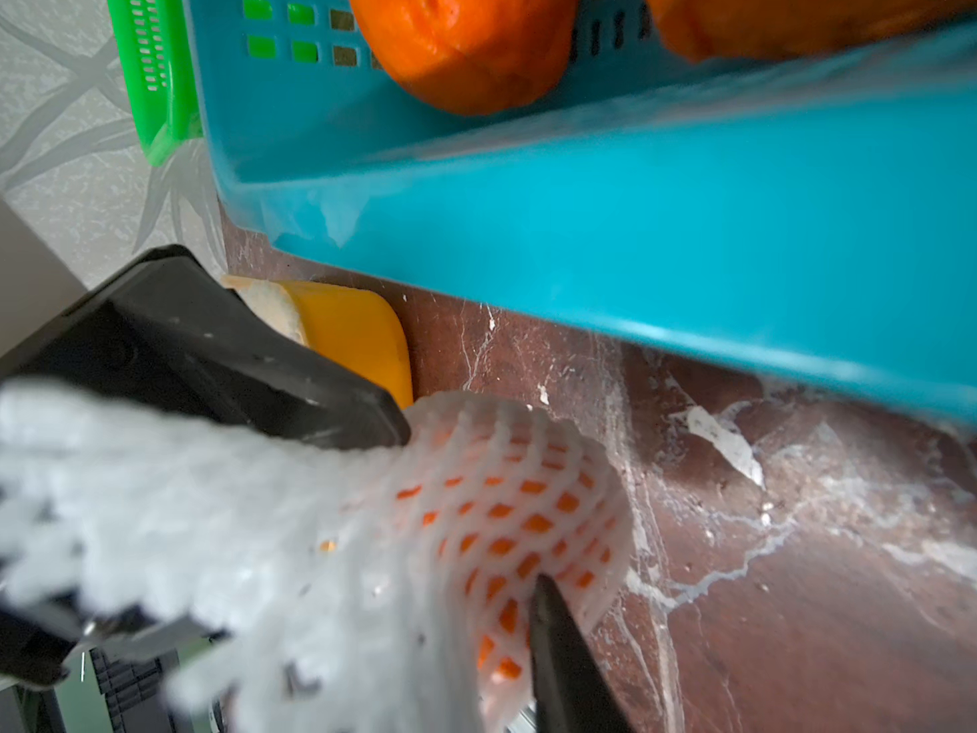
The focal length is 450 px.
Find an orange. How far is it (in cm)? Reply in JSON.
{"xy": [462, 3], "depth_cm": 11.3}
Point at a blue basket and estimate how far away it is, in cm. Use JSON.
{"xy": [827, 267], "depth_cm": 2.8}
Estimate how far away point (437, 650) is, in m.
0.072
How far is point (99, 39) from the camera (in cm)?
59.9
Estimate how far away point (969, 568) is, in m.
0.100
